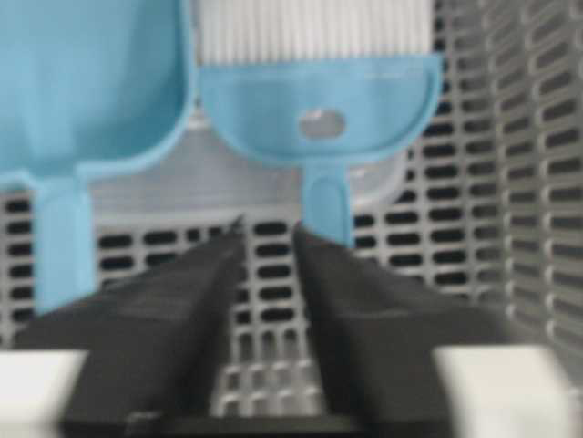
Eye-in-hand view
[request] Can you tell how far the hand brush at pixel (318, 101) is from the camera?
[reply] 318 mm.
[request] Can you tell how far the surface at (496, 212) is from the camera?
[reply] 378 mm.
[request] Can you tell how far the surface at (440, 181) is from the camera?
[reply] 384 mm.
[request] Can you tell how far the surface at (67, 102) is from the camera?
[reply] 315 mm.
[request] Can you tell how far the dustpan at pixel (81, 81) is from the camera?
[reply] 318 mm.
